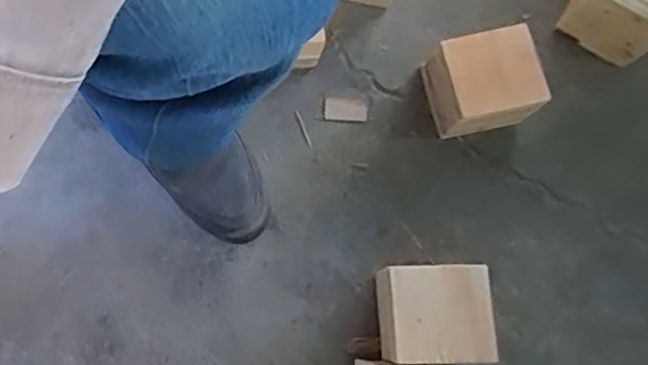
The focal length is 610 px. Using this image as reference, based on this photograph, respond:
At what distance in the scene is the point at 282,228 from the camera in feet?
2.24

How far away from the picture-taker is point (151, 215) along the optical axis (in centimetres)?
66.3

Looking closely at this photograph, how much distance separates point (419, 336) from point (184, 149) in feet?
0.95

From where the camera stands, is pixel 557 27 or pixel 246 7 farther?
pixel 557 27

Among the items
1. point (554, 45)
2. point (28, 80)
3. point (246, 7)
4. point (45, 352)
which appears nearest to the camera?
point (28, 80)

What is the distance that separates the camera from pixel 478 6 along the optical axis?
0.78 meters

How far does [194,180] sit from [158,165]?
45 millimetres

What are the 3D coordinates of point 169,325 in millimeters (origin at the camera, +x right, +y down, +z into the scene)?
(-169, 156, 649)

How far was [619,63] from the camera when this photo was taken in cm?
81.1

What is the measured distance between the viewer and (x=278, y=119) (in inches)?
27.77

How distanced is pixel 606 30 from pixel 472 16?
15.0 centimetres

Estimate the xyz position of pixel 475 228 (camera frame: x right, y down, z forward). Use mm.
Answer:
(167, 51, 730)

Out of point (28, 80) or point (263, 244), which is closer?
point (28, 80)

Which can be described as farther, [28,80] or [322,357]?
[322,357]

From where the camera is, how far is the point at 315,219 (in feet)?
2.28

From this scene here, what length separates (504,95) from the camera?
0.69 m

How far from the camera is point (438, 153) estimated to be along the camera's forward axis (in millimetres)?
745

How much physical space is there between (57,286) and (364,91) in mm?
415

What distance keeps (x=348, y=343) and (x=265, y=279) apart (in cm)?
11.2

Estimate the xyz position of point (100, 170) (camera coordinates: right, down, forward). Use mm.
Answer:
(-256, -13, 668)

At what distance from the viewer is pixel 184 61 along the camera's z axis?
0.26 meters

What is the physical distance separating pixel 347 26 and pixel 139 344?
44.4 centimetres

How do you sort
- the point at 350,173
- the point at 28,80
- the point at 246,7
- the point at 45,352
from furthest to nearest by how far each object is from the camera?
1. the point at 350,173
2. the point at 45,352
3. the point at 246,7
4. the point at 28,80
